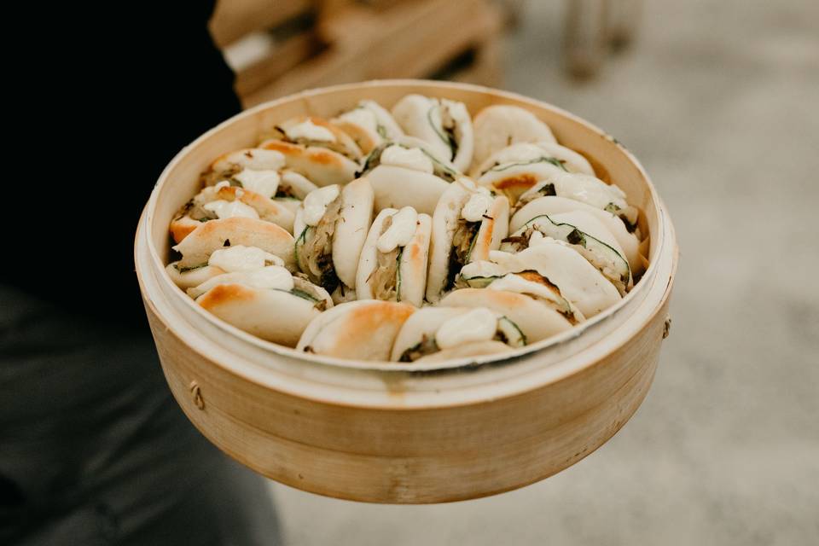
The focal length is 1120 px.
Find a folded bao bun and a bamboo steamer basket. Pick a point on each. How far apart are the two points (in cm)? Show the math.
Folded bao bun: at (264, 303), depth ≈ 61.5 cm
Bamboo steamer basket: at (408, 400), depth ≈ 56.9 cm
Gap in the image plane ≈ 9.3 cm
Depth gap = 61.5 - 56.9 = 4.6 cm
Distance = √(gap in the image plane² + depth gap²) = √(9.3² + 4.6²) = 10.4 cm
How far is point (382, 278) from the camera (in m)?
0.642
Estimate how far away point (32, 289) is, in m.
0.864
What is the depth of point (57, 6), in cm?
80.0
